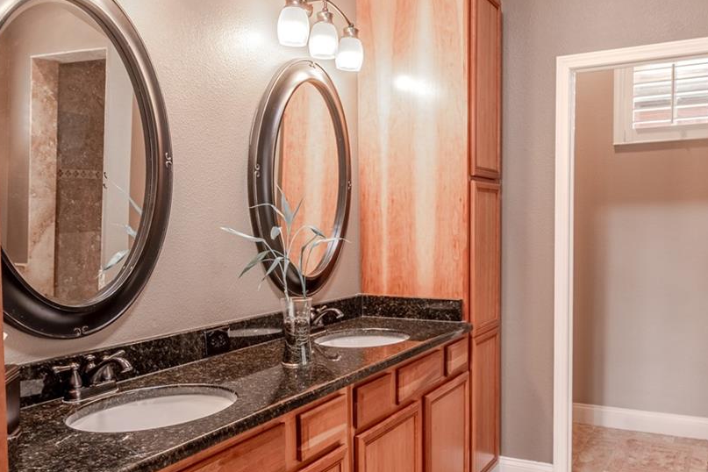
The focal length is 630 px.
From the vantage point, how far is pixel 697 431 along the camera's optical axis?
13.2 ft

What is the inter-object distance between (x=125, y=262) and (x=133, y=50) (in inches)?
24.9

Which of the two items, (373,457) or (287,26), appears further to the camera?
(287,26)

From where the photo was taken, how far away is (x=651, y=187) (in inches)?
164

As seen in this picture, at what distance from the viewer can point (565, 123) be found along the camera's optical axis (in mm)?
3223

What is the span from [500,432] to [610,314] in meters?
1.40

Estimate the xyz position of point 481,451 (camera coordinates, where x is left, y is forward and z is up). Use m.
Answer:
(-0.61, 3.06, -1.04)

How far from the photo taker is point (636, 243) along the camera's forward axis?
13.8 feet

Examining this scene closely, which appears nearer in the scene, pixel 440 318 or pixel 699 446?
pixel 440 318

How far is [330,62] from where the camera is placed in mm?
2906

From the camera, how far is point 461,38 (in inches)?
114

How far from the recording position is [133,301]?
6.19 ft

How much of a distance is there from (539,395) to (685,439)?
4.54 ft

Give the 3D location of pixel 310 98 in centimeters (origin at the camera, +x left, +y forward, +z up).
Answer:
(20, 274, 59)

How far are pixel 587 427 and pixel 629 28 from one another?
257 cm

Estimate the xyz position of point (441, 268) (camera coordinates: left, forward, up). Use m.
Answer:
(-0.40, 2.95, -0.15)

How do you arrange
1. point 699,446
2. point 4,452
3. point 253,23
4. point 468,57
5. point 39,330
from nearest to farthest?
point 4,452, point 39,330, point 253,23, point 468,57, point 699,446

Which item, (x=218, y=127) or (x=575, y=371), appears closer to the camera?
(x=218, y=127)

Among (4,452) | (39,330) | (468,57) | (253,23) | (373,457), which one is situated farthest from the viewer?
(468,57)

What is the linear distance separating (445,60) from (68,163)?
1.80m

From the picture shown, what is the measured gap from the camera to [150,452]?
1206mm

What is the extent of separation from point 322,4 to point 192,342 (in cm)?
159

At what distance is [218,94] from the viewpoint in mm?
2248
